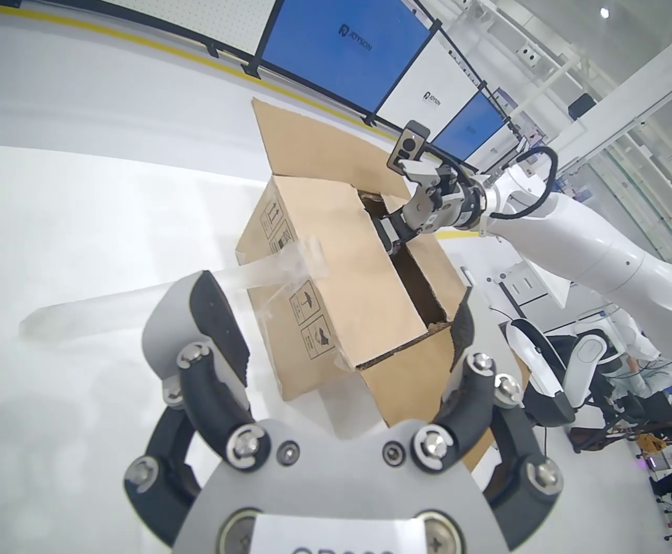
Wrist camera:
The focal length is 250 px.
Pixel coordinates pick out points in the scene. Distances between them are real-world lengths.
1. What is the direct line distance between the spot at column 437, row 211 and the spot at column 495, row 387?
27.1 cm
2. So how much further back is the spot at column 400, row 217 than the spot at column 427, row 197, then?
4.7 cm
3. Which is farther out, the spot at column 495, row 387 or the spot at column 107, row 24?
the spot at column 107, row 24
